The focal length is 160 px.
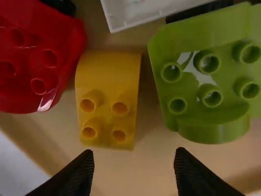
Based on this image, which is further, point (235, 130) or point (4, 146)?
point (4, 146)

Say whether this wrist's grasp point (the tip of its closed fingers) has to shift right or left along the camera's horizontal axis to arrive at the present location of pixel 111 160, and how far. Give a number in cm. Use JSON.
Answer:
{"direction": "left", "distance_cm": 1.9}

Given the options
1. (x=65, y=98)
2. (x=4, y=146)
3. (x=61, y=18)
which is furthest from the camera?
(x=4, y=146)

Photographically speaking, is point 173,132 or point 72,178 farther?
point 173,132

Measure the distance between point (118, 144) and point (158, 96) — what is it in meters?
0.04

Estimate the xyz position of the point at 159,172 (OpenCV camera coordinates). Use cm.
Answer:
(2.1, 6.0, 13.1)

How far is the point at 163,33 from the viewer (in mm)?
68

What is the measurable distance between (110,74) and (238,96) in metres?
0.06

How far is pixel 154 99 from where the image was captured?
0.343 feet

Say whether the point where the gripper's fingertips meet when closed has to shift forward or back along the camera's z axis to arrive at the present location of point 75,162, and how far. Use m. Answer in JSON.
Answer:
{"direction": "back", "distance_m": 0.022}

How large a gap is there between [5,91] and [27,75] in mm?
13

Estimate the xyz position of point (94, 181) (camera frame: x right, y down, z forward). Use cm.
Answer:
(-3.5, 7.3, 14.0)

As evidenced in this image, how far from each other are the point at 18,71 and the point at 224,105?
0.325ft

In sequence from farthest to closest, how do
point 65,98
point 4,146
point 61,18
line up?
point 4,146 > point 65,98 > point 61,18

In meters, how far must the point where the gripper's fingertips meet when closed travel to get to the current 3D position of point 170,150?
0.04

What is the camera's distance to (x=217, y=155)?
12.0 cm

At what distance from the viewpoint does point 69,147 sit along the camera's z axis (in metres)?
0.13

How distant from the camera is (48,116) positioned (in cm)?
11.7

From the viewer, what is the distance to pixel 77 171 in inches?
2.76

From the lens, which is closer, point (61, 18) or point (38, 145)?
point (61, 18)

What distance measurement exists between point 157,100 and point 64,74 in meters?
0.06

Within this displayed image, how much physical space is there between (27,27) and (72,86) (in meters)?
0.05

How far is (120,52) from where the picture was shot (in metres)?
0.09

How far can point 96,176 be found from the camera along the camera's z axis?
0.452 ft

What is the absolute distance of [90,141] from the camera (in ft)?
0.30

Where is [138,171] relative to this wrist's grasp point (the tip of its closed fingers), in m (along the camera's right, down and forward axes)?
(0.003, 0.026, 0.037)

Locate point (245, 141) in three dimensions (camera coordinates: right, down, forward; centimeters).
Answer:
(8.0, 3.0, 11.3)
